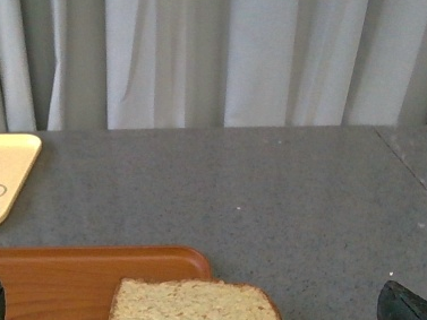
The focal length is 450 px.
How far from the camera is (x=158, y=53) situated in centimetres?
63.5

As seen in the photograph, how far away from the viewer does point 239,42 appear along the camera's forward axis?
2.129 feet

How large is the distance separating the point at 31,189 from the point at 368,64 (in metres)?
0.509

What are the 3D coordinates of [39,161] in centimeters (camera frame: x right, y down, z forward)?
(-24.5, 0.3, 61.0)

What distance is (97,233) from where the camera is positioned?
1.595ft

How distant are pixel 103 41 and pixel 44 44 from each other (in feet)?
0.279

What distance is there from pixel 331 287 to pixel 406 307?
36.8cm

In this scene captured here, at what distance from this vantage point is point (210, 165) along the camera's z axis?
63.0cm

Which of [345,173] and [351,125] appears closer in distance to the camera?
[345,173]

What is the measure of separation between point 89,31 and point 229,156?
26.9 cm

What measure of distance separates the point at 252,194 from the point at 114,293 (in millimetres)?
229

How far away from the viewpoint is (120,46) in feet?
2.050

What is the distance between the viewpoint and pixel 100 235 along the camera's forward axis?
483 millimetres

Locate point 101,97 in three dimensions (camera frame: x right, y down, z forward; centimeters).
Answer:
(-17.4, -9.7, 69.3)

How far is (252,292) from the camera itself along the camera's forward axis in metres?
0.379

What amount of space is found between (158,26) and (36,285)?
375 millimetres

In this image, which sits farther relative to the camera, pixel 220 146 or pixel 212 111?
pixel 212 111

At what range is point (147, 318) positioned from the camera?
0.366m

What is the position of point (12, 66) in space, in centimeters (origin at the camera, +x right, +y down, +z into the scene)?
(-29.1, -13.7, 63.0)

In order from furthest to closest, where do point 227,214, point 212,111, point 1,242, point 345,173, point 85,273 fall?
point 212,111
point 345,173
point 227,214
point 1,242
point 85,273

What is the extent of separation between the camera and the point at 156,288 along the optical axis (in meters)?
0.392

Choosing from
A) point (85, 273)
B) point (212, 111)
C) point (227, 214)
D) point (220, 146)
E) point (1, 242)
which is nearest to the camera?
point (85, 273)

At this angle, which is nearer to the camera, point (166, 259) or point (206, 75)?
point (166, 259)
